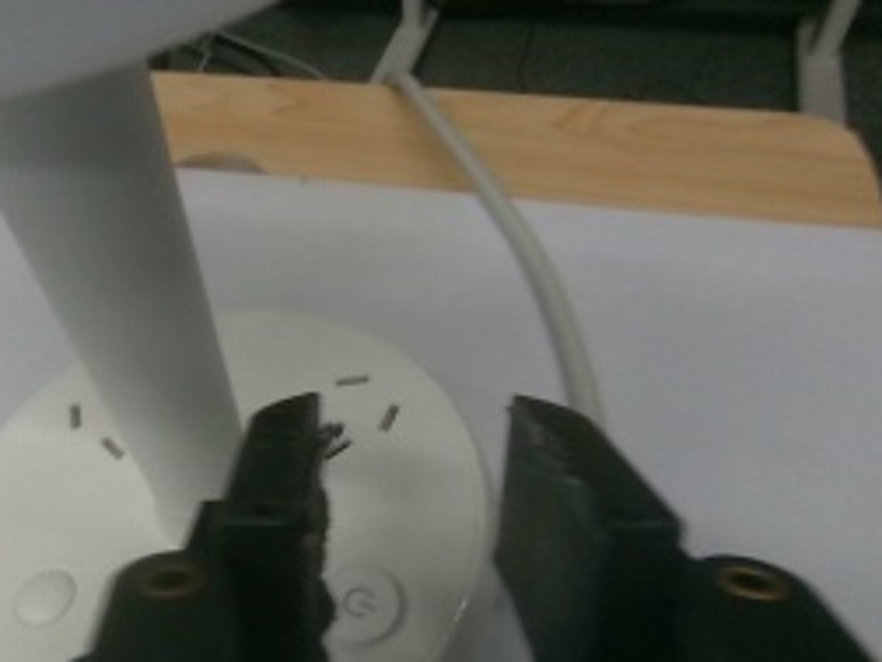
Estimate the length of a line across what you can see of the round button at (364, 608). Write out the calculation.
True size: about 1.5 cm
Edge pixels: (364, 565), (364, 642)
Size in pixels = 642 - 565 = 77 px
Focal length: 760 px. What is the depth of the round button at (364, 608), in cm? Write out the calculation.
Depth = focal length * true size / size in pixels = 760 * 1.5 / 77 = 14.8 cm
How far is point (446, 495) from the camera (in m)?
0.162
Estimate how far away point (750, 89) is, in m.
1.457
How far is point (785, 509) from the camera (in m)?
0.188
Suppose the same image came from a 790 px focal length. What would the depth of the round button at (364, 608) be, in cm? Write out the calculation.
Depth = focal length * true size / size in pixels = 790 * 1.5 / 77 = 15.4 cm
